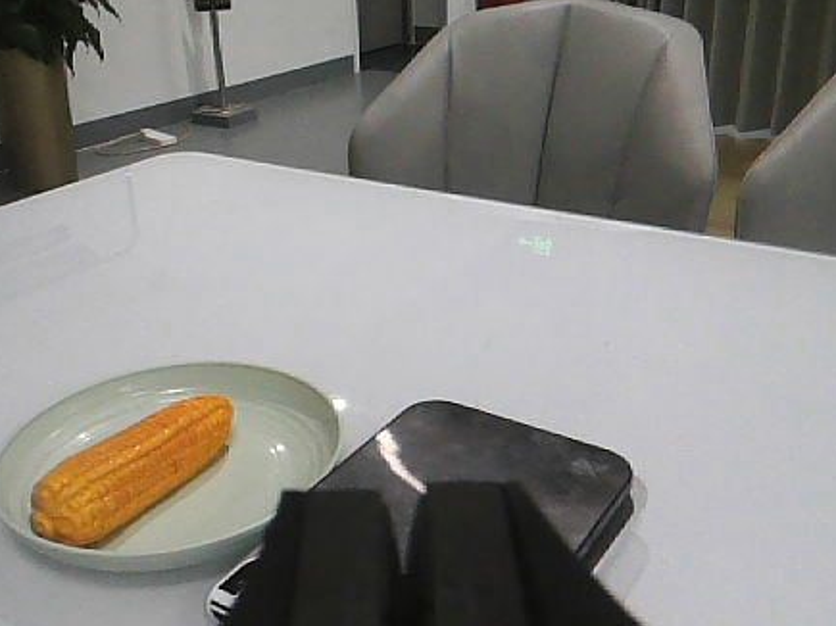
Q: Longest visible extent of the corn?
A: 13.1 cm
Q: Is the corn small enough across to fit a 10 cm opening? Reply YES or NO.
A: YES
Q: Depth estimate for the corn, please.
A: 49.0 cm
